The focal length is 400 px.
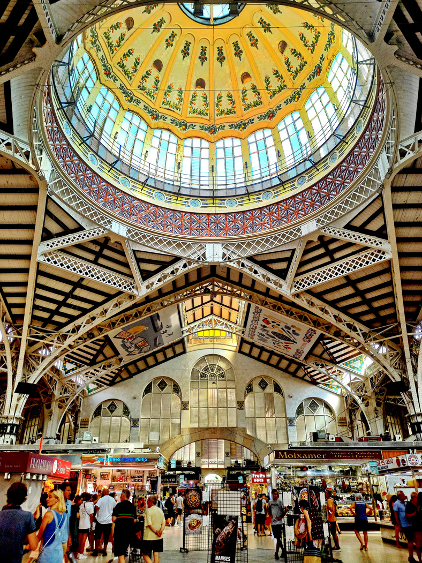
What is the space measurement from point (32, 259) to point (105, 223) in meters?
3.45

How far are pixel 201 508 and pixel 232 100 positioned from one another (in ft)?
71.2

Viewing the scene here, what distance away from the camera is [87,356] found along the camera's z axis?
85.7ft

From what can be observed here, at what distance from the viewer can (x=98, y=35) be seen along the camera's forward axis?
19499mm

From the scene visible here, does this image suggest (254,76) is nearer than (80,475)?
No

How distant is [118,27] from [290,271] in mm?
15218

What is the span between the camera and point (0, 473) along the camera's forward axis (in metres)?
8.97

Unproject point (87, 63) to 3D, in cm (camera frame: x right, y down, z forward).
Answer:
(-581, -1021, 1850)

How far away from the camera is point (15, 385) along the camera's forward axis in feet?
63.7

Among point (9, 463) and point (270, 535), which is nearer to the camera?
point (9, 463)

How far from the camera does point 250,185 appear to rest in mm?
22170

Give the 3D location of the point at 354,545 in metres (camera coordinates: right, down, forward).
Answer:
(4.42, 8.13, 12.25)

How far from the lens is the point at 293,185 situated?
2038 cm

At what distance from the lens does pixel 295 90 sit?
72.1 ft

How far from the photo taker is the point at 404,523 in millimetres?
9343

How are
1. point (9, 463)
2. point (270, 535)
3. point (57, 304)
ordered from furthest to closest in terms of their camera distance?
point (57, 304)
point (270, 535)
point (9, 463)

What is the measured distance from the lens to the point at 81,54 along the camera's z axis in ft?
58.7

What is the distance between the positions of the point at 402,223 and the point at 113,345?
1774 cm

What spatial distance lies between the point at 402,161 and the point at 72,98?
13.6m

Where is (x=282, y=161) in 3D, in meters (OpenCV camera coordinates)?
(3.94, -6.62, 21.83)

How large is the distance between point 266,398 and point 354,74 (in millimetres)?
23473

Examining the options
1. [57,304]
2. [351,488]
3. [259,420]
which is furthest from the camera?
[259,420]

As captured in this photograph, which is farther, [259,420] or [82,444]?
[259,420]
